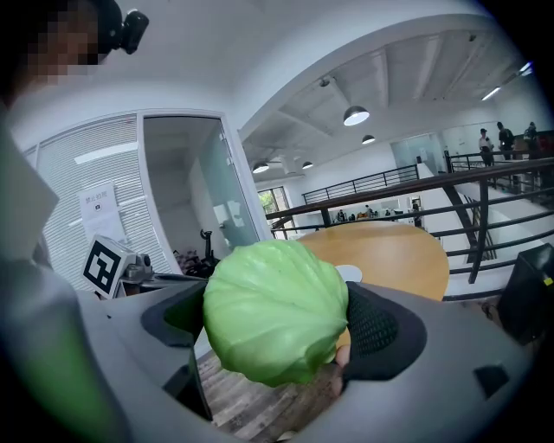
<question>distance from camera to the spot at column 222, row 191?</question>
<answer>71.8 inches</answer>
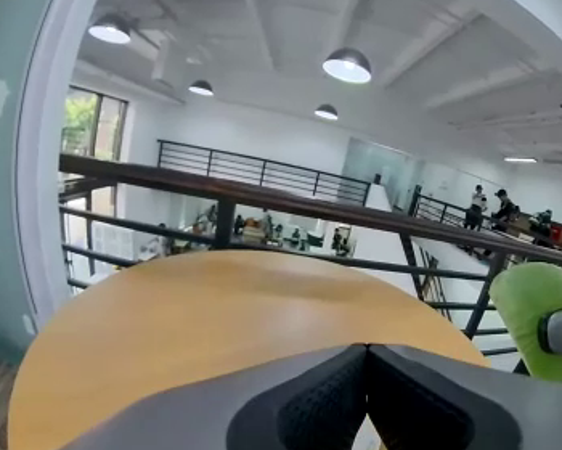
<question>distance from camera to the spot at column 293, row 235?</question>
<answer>242.2 inches</answer>
